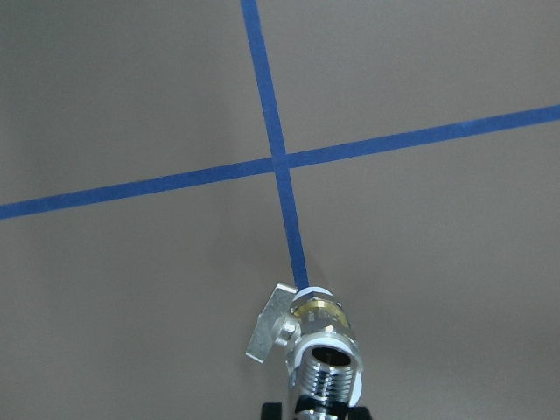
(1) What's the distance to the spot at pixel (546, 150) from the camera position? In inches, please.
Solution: 10.5 in.
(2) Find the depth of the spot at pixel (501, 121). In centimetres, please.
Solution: The camera is 26.5 cm from the spot at pixel (501, 121).
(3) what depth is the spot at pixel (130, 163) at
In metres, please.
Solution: It's roughly 0.276 m from the lens.
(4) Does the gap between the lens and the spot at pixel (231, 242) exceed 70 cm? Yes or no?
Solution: No
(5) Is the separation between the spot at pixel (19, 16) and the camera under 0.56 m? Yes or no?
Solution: Yes
